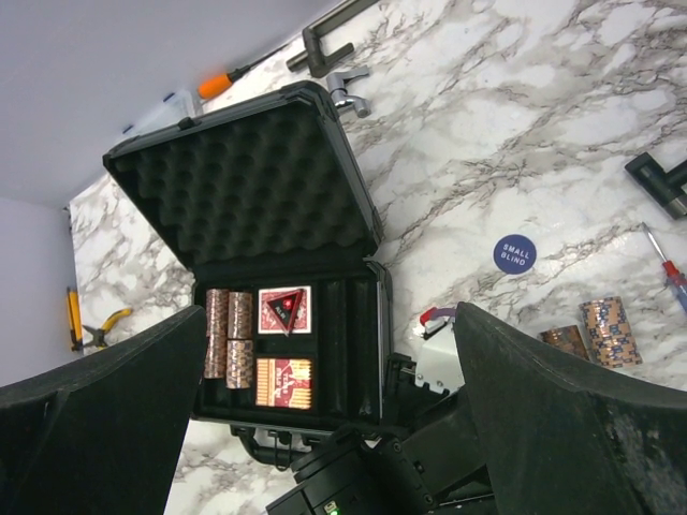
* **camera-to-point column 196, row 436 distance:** 68 centimetres
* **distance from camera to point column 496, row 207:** 52 centimetres
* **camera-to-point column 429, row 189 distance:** 56 centimetres
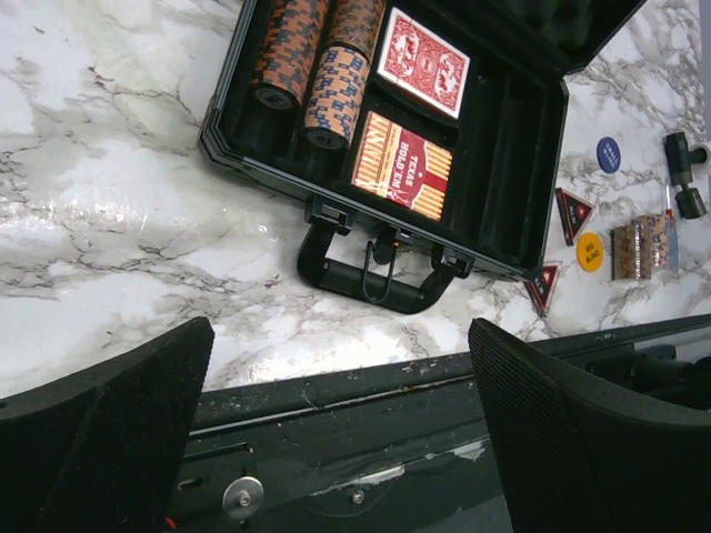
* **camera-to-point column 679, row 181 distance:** 64 centimetres
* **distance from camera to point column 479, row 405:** 44 centimetres
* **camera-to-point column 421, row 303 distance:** 38 centimetres
